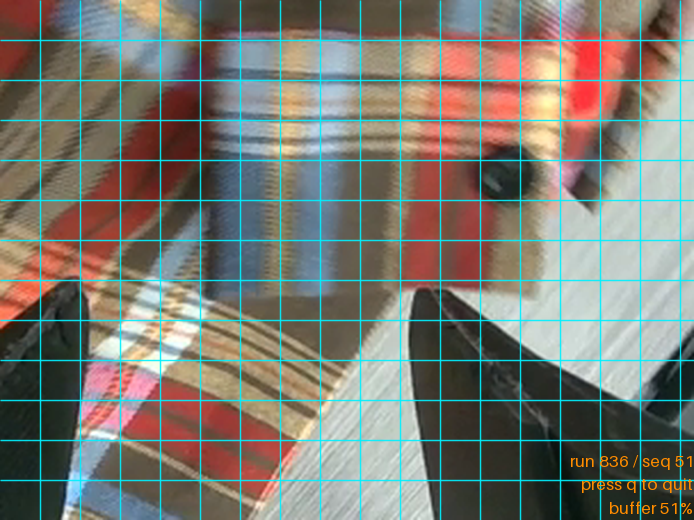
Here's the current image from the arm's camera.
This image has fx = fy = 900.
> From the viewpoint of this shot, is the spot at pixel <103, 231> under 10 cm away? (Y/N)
N
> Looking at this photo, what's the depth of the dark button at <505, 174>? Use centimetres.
17.8
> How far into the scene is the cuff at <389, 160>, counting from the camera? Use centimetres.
17.3
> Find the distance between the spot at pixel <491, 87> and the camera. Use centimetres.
17.0
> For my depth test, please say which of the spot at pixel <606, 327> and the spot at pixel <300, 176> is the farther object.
spot at pixel <606, 327>
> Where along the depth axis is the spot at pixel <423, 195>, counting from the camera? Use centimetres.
17.8
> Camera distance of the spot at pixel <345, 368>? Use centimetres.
23.6
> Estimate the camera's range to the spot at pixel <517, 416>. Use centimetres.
9.4
